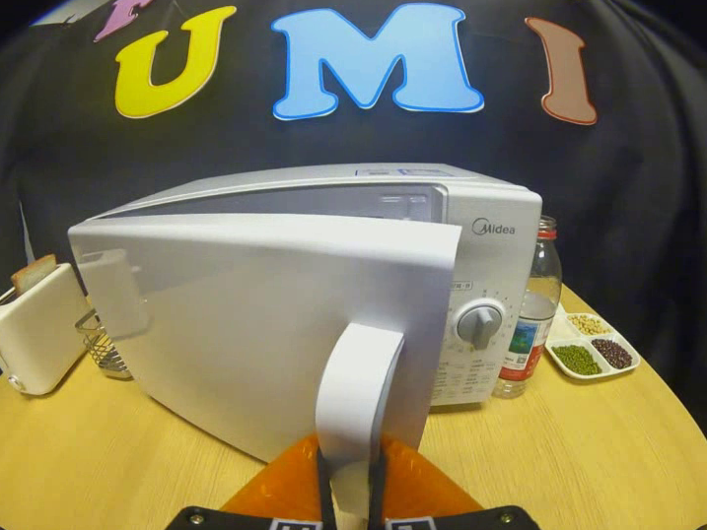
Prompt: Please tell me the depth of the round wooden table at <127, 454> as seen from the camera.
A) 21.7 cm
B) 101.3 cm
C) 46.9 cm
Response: A)

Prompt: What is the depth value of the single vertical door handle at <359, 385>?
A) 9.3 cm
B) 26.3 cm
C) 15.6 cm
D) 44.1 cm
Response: A)

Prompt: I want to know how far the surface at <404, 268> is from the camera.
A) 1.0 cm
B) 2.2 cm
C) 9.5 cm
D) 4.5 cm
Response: C)

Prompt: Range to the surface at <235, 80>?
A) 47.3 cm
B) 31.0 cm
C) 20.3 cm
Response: A)

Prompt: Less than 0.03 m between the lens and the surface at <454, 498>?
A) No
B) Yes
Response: A)

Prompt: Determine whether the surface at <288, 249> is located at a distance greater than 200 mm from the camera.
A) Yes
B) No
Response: B)

